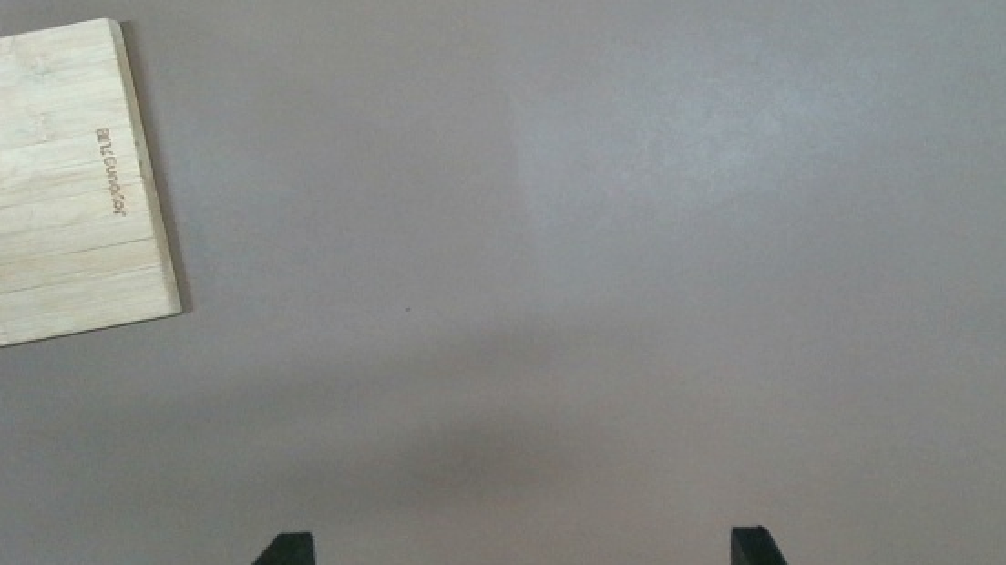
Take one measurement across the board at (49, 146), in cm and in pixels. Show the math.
Actual span ~ 23.2 cm
Opposite edges: (29, 34), (84, 330)
Span in pixels = sqrt((84 - 29)**2 + (330 - 34)**2) = 301 px
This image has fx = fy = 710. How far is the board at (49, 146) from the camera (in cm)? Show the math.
Distance from the camera = focal length * actual span / span in pixels = 710 * 23.2 / 301 = 54.7 cm
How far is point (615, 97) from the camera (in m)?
0.552
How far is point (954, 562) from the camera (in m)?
0.573
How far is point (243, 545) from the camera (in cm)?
58.5
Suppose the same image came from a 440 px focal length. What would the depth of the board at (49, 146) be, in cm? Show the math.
Distance from the camera = focal length * actual span / span in pixels = 440 * 23.2 / 301 = 33.9 cm
